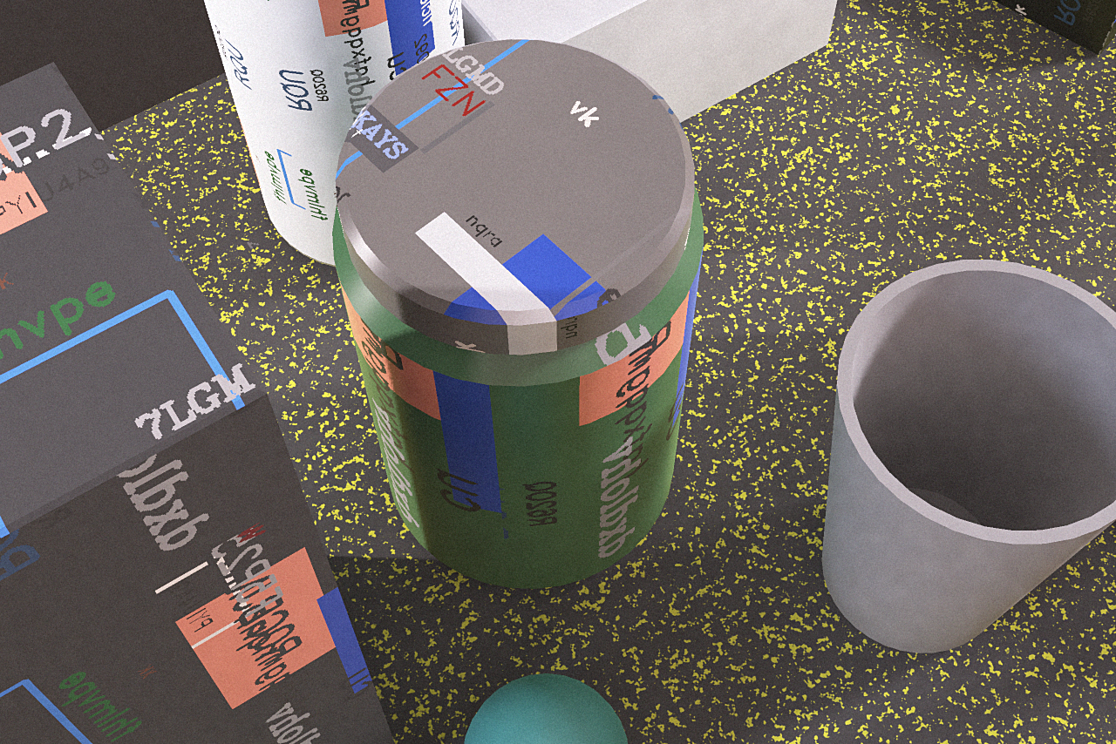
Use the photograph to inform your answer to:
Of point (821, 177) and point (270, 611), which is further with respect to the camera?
point (821, 177)

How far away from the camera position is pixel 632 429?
33.1 centimetres

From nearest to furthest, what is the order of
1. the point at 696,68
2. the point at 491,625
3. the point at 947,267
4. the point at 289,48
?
1. the point at 947,267
2. the point at 289,48
3. the point at 491,625
4. the point at 696,68

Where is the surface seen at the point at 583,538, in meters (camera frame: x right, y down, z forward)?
(0.006, 0.042, 0.367)

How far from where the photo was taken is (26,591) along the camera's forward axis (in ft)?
0.67

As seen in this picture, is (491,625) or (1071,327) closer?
(1071,327)

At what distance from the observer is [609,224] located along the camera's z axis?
291 mm

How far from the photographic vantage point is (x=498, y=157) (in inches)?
11.80

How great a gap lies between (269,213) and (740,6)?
156mm

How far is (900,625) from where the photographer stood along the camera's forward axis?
0.37 metres

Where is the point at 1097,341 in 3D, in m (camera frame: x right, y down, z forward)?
(0.121, -0.007, 0.330)

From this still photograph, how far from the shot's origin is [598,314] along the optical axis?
286 mm

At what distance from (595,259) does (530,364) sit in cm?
2.5

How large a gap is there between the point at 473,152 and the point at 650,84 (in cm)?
16.0

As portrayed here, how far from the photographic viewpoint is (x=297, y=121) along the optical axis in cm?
38.6

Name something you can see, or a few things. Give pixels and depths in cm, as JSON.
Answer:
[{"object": "jar", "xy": [521, 302], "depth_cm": 28.2}]

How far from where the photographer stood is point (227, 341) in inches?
8.06

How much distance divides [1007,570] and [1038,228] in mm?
171
